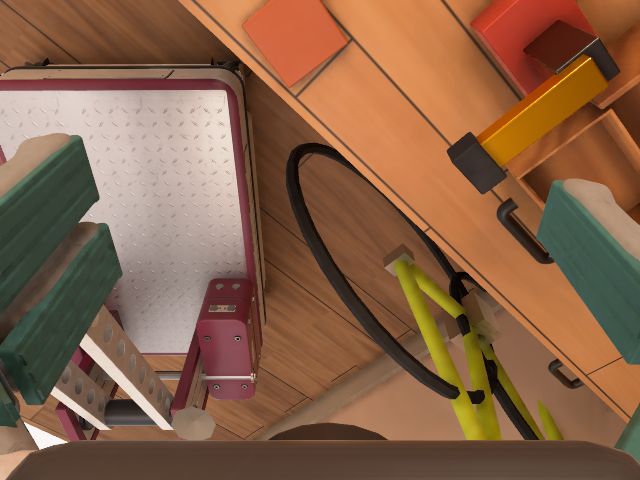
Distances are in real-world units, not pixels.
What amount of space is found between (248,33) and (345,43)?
0.298ft

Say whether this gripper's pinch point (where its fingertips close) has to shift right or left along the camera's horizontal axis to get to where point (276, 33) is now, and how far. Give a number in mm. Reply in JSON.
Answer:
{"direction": "left", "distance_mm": 41}

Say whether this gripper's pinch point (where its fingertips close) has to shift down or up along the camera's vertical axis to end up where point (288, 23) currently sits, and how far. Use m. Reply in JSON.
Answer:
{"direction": "up", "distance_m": 0.191}

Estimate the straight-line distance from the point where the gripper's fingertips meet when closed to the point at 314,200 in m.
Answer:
1.253

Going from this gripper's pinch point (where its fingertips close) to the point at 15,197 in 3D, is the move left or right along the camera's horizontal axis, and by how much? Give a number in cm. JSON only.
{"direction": "left", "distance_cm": 6.2}

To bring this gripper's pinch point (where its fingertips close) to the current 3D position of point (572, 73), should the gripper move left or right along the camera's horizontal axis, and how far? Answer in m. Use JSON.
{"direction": "right", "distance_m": 0.184}

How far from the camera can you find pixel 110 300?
1.281m

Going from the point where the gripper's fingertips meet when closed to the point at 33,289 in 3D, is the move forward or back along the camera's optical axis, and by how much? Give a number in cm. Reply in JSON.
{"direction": "back", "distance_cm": 2.3}

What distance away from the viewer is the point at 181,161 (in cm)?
105.3

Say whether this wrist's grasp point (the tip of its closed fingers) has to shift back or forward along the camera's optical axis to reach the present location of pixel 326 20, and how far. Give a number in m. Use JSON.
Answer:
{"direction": "forward", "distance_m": 0.308}

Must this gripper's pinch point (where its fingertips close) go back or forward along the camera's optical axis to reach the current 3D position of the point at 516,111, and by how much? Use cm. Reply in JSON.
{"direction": "forward", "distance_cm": 24.1}

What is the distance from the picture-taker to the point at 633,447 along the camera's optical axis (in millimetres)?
64

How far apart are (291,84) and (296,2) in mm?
73

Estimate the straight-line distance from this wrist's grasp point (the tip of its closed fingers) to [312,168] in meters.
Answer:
1.207

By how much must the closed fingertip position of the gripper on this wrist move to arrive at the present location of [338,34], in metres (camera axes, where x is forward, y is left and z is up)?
(0.314, -0.016, 0.183)

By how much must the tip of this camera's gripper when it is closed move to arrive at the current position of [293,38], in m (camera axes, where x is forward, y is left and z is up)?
(0.317, 0.026, 0.180)

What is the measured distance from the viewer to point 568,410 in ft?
3.768

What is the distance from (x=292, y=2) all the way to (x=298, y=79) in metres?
0.068

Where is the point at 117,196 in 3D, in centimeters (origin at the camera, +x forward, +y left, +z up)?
(110.3, 46.5, 10.0)

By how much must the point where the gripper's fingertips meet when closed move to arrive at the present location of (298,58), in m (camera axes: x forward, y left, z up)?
(0.327, 0.022, 0.165)
